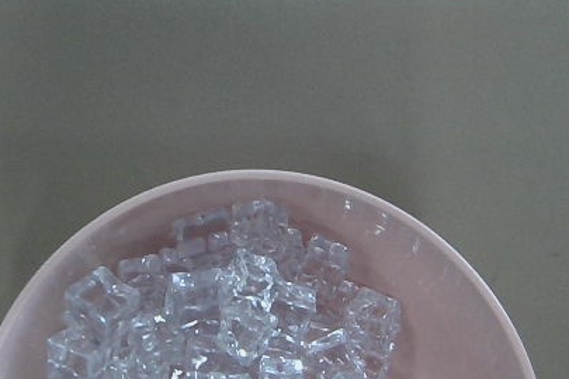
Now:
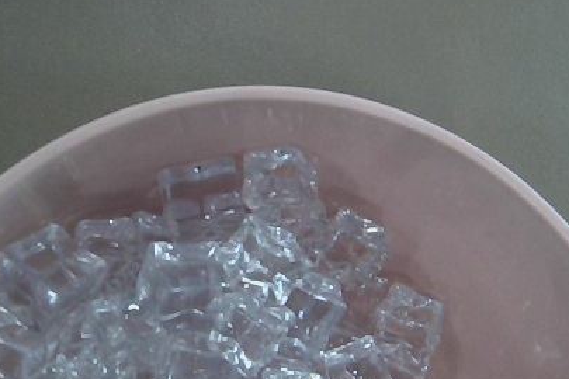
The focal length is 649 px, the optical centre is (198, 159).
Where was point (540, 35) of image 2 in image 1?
[484, 69]
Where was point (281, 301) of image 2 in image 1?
[266, 309]
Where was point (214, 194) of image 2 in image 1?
[216, 232]
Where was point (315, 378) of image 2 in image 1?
[297, 363]
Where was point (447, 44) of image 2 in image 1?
[405, 86]
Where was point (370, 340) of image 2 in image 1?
[340, 332]
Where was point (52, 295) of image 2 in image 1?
[102, 319]
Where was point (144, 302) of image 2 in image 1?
[169, 316]
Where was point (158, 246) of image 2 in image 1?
[176, 276]
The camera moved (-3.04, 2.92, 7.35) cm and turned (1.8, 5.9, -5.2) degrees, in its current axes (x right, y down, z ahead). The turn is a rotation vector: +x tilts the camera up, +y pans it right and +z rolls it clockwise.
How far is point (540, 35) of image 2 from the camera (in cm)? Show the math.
Match in image 1: (484, 69)
Lens distortion: small
With the camera's turn undone = (484, 69) rotated by (-1.8, -5.9, 5.2) degrees = (412, 115)
Shift in x = 412 - 540 = -128 px
Pixels from centre = 412 - 198 = 214 px
Depth = (focal length * move right - pixels from centre * move ahead) / shift = (649 * (-3.04) - 214 * 7.35) / (-128) = (-1972.96 - 1572.9) / (-128) = -3545.86 / (-128) = 27.7 cm
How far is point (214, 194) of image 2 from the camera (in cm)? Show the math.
Match in image 1: (216, 232)
Lens distortion: small
With the camera's turn undone = (216, 232) rotated by (-1.8, -5.9, 5.2) degrees = (141, 251)
Shift in x = 141 - 214 = -73 px
Pixels from centre = 141 - 198 = -57 px
Depth = (focal length * move right - pixels from centre * move ahead) / shift = (649 * (-3.04) - (-57) * 7.35) / (-73) = (-1972.96 - (-418.95)) / (-73) = -1554.01 / (-73) = 21.3 cm
